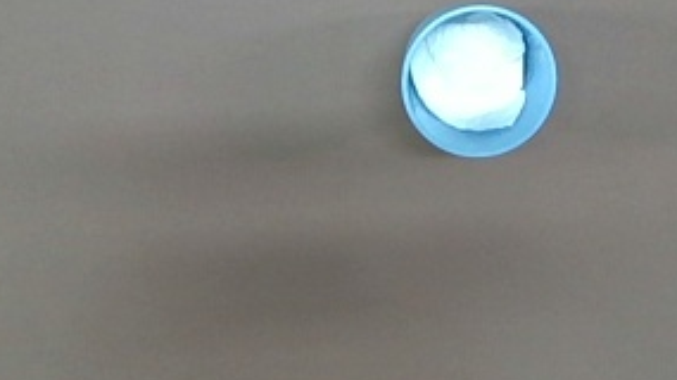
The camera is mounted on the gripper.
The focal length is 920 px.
<question>check: width of the plain blue cup at (542, 77) < 0.2 meters? Yes or no?</question>
<answer>yes</answer>
<question>What is the depth value of the plain blue cup at (542, 77)?</question>
<answer>about 0.516 meters</answer>
